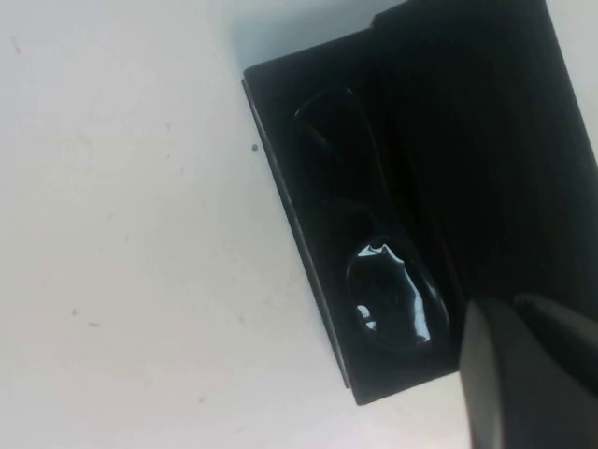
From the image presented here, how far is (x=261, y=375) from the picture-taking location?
0.958 feet

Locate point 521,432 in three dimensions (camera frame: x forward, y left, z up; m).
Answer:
(0.072, -0.028, -0.025)

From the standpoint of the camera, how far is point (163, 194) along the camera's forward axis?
0.958 feet

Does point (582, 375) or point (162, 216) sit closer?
point (582, 375)

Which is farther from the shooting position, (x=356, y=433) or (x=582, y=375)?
(x=356, y=433)

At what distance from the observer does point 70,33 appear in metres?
0.294

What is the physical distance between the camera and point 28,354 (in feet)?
0.962

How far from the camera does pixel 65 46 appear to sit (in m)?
0.294

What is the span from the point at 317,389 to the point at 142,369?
0.090 meters

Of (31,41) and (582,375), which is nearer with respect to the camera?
(582,375)

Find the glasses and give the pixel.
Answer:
(369, 253)

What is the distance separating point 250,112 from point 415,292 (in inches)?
4.87

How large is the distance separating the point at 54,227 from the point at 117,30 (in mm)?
106

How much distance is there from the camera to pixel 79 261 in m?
0.294

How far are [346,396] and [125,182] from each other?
0.158m

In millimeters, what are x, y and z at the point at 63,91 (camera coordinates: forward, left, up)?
(295, 121, 75)

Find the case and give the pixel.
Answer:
[486,140]

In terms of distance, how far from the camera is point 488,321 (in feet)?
0.346

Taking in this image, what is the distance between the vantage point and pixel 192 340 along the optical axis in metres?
0.291
